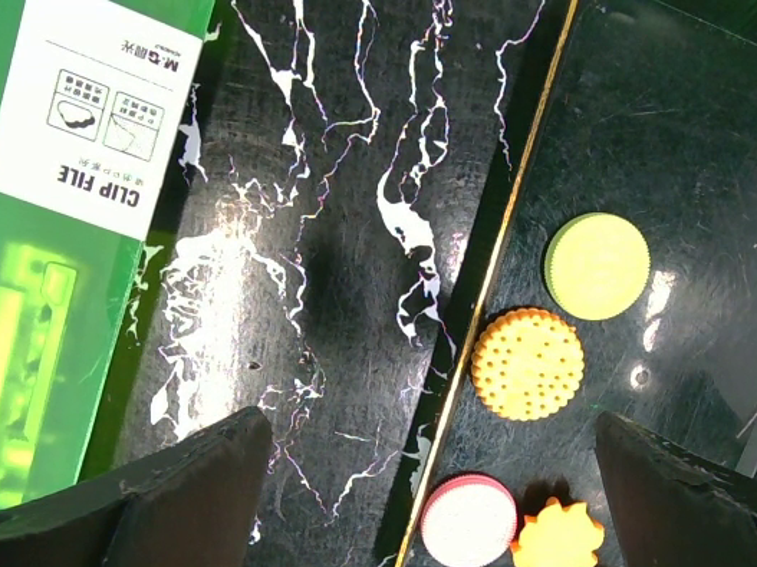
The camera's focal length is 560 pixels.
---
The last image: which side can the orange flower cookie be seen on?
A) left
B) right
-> B
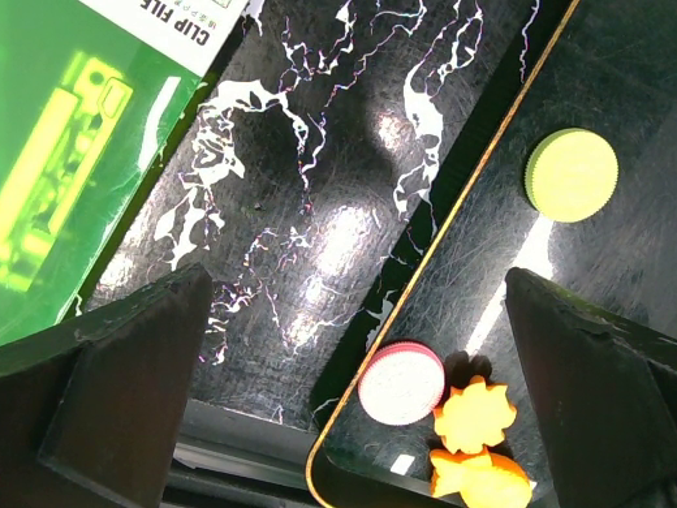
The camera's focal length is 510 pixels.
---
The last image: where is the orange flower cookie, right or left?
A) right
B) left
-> A
